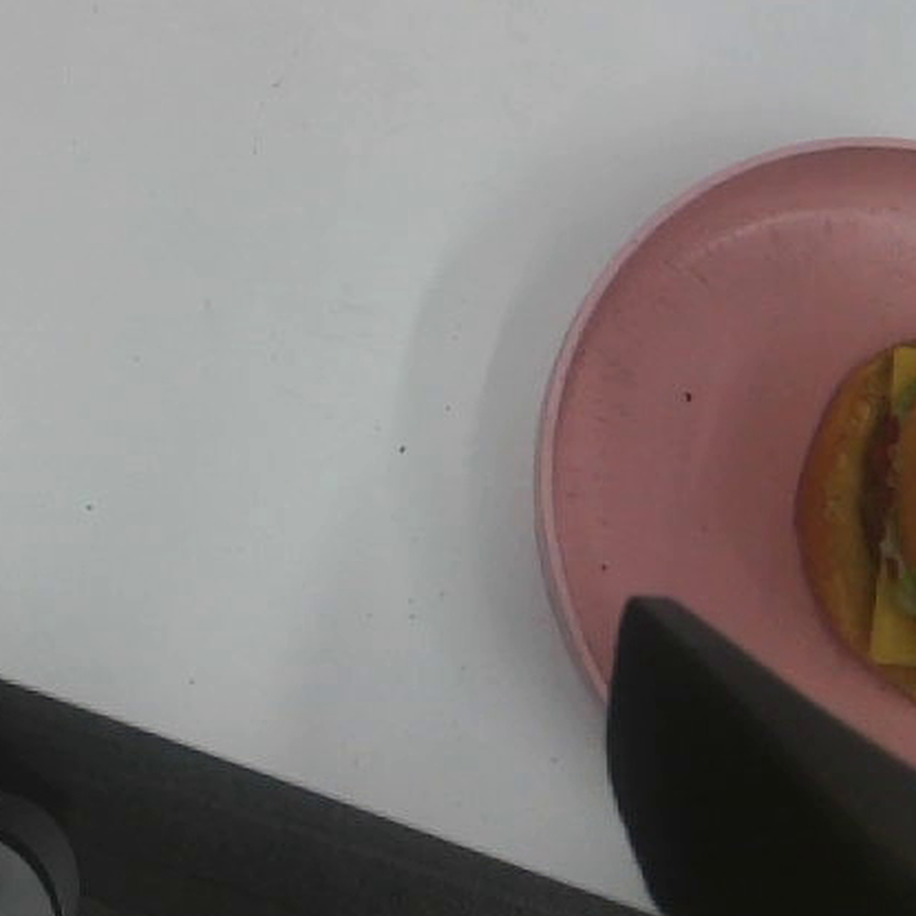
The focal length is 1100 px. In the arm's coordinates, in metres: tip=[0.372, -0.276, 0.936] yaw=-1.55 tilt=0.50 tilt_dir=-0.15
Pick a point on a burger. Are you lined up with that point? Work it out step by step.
Burger: at (903, 491)
Where the gripper would land: (219, 575)
Gap right in the picture: about 0.155 m
Gap up in the picture: about 0.024 m
Picture right, in the arm's axes = (cos(yaw), sin(yaw)) = (cos(-1.55), sin(-1.55)) = (0.021, -1.000)
Picture up, in the arm's axes = (-sin(yaw), cos(yaw)) = (1.000, 0.021)
Move = gap right * picture right + gap up * picture up = 0.155 * (0.021, -1.000) + 0.024 * (1.000, 0.021) = (0.027, -0.154) m
Target = tip + move = (0.372, -0.276) + (0.027, -0.154) = (0.399, -0.430) m
Length of the move = sqrt(0.027^2 + (-0.154)^2) = 0.156 m
Lined up (within 0.02 m)? 0.156 >= 0.02, so no
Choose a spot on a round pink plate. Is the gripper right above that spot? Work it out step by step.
Round pink plate: at (815, 254)
Where the gripper would land: (219, 575)
Gap right in the picture: about 0.174 m
Gap up in the picture: about 0.095 m
Picture right, in the arm's axes = (cos(yaw), sin(yaw)) = (cos(-1.55), sin(-1.55)) = (0.021, -1.000)
Picture up, in the arm's axes = (-sin(yaw), cos(yaw)) = (1.000, 0.021)
Move = gap right * picture right + gap up * picture up = 0.174 * (0.021, -1.000) + 0.095 * (1.000, 0.021) = (0.099, -0.172) m
Target = tip + move = (0.372, -0.276) + (0.099, -0.172) = (0.471, -0.448) m
Length of the move = sqrt(0.099^2 + (-0.172)^2) = 0.198 m
Lined up (within 0.02 m)? 0.198 >= 0.02, so no
